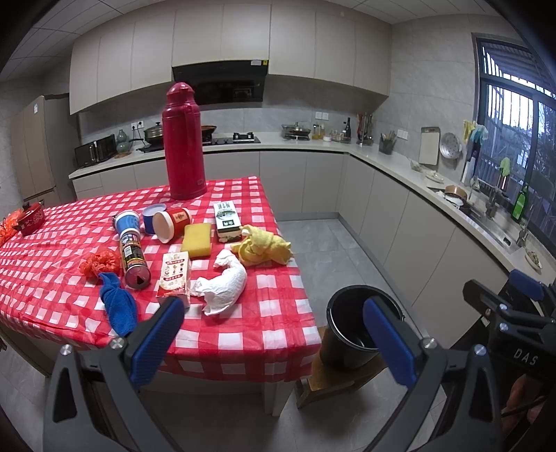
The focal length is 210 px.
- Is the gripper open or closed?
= It is open.
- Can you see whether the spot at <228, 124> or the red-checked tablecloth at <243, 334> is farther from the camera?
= spot at <228, 124>
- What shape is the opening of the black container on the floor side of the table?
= The opening is round.
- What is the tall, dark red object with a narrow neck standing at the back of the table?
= Bottle
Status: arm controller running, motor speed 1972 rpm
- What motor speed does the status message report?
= 1972 rpm
